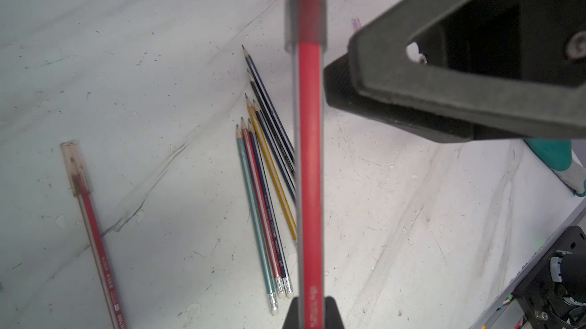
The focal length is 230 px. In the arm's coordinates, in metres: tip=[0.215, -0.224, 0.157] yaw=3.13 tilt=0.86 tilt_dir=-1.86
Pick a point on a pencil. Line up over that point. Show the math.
Pencil: at (268, 279)
Going straight down, the gripper lands at: (272, 288)
Offset right in the image ≈ -0.004 m
Offset up in the image ≈ 0.007 m
Image right, in the arm's axes = (cos(yaw), sin(yaw)) = (cos(3.13), sin(3.13)) = (-1.000, 0.012)
Image up, in the arm's axes = (-sin(yaw), cos(yaw)) = (-0.012, -1.000)
Move = offset right * image right + offset up * image up = -0.004 * (-1.000, 0.012) + 0.007 * (-0.012, -1.000) = (0.004, -0.007) m
Target = tip + move = (0.215, -0.224) + (0.004, -0.007) = (0.219, -0.231) m
Length of the move = sqrt(0.004^2 + (-0.007)^2) = 0.008 m
Lined up before the move (within 0.02 m)? 0.008 < 0.02, so yes
